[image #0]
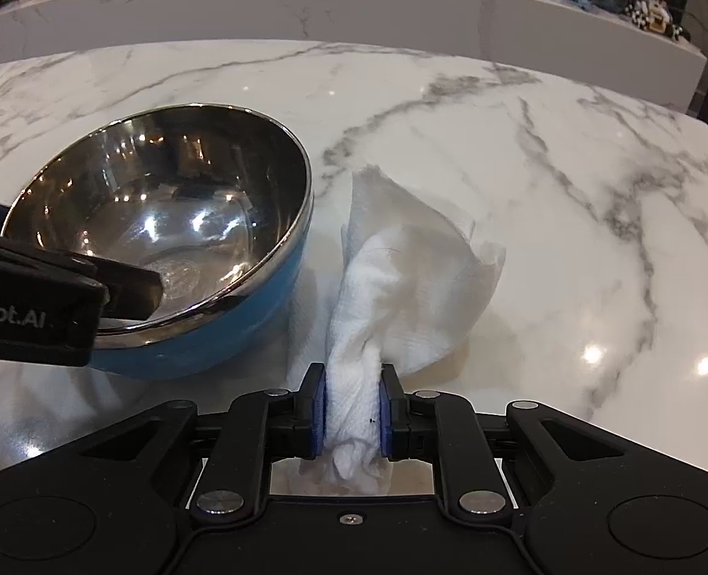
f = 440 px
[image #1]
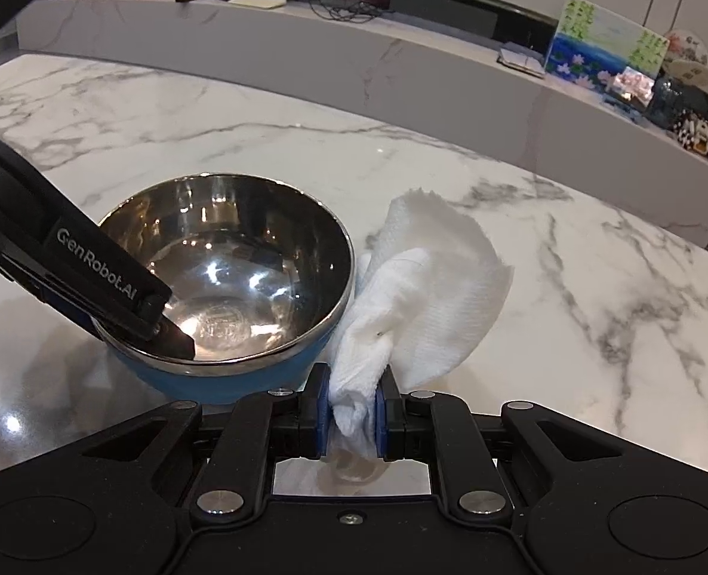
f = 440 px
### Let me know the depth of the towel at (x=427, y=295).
Approximately 14.7 cm.

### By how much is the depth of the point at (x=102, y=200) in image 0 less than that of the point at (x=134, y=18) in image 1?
124.7 cm.

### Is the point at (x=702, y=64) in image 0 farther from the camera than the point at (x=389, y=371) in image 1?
Yes.

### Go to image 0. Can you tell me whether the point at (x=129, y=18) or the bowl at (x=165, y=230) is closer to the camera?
The bowl at (x=165, y=230).

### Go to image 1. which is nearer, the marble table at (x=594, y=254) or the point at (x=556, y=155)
The marble table at (x=594, y=254).

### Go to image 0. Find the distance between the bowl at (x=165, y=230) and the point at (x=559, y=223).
Approximately 22.0 cm.

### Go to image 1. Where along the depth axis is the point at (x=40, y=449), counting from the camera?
Approximately 17.5 cm.

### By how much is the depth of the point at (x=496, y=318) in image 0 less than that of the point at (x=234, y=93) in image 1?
28.5 cm.

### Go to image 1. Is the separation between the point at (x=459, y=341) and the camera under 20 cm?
Yes.

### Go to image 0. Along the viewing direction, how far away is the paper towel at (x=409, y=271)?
Approximately 14.5 cm.

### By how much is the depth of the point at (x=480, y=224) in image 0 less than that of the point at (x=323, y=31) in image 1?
101.5 cm.

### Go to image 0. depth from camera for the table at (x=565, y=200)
Approximately 26.5 cm.

